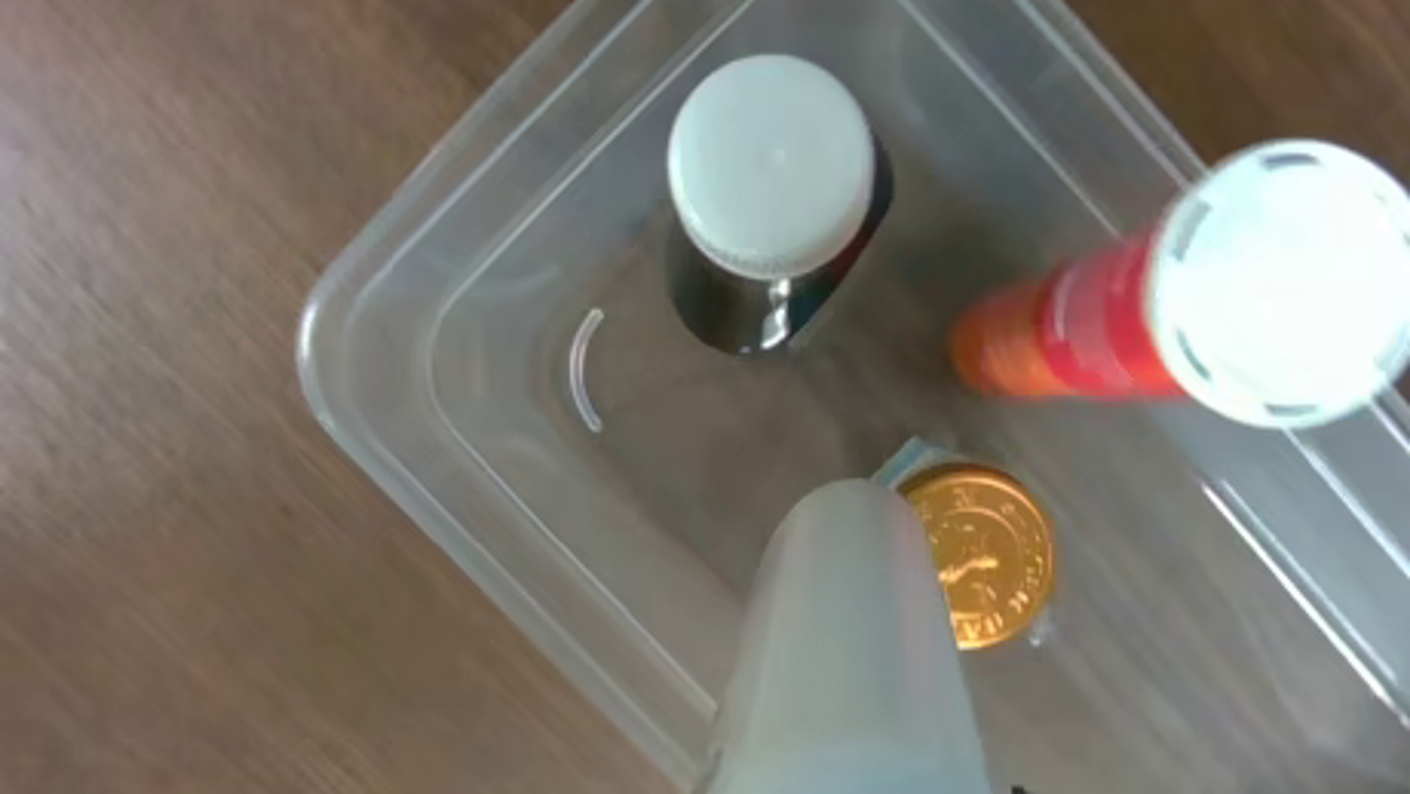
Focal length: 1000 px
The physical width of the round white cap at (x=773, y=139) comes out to 2.9 cm.
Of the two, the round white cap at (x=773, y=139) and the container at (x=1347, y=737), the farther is the container.
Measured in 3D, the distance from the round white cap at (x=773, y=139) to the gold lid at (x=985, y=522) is 9.8 cm.
